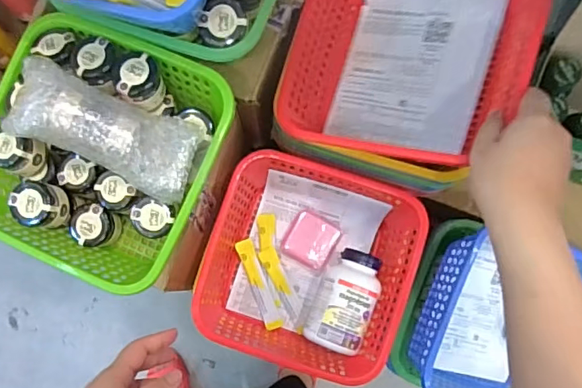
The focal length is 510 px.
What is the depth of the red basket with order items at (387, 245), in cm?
59.5
